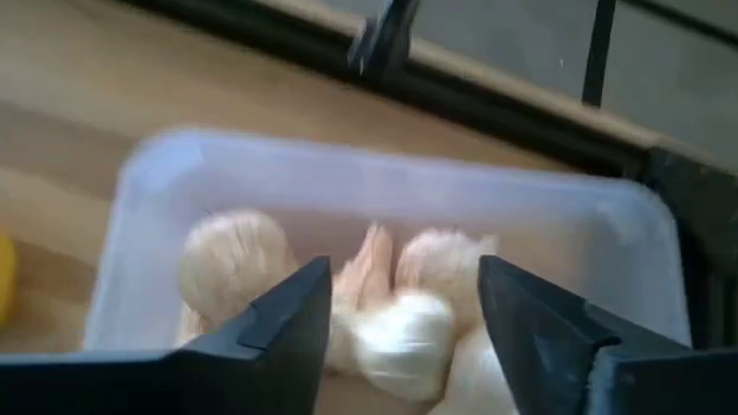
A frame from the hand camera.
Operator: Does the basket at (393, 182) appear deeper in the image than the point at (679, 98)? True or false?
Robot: False
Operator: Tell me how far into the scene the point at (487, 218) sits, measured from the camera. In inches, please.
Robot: 6.6 in
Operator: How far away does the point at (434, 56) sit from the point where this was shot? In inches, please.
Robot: 7.6 in
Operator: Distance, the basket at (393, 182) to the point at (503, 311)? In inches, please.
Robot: 2.7 in
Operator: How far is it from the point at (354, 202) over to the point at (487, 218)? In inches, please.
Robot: 2.3 in
